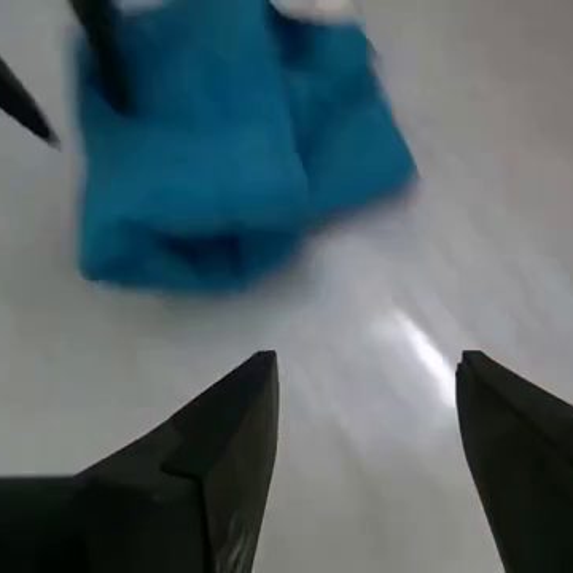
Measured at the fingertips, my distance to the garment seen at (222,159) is 15 cm.
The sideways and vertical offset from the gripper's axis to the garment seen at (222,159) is 5 cm left and 3 cm up.
